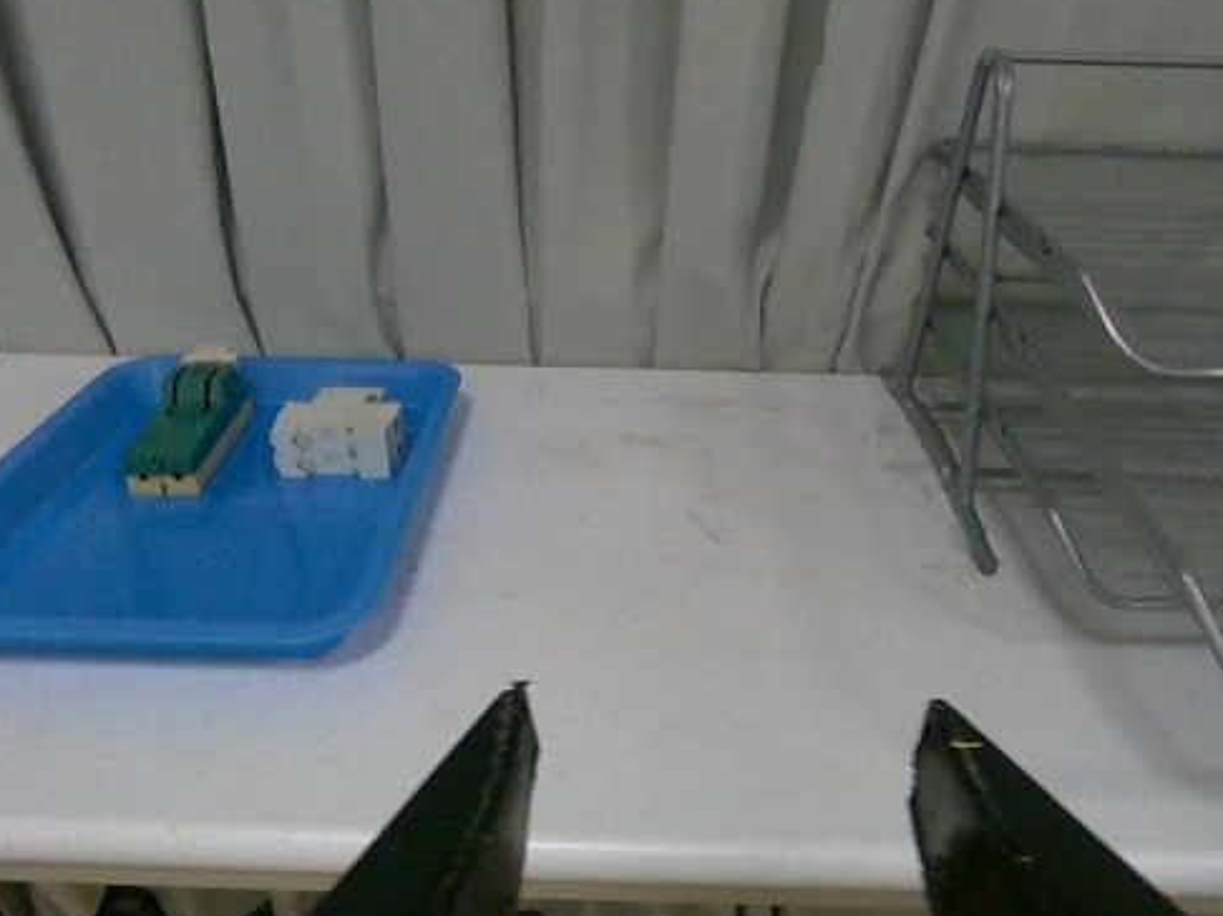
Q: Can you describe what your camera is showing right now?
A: A white table in front of a pale pleated curtain holds a blue tray with two switch-like blocks, one green and cream and one white, and a grey metal rack stands on the right, with two dark gripper fingers in the foreground.
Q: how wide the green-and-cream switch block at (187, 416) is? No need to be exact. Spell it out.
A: Six centimetres.
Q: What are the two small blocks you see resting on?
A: In the blue tray.
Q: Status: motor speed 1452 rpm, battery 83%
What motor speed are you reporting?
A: My motor speed is 1452 rpm.
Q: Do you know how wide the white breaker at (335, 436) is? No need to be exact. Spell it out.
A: Eight centimetres.
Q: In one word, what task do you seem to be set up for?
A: Sorting
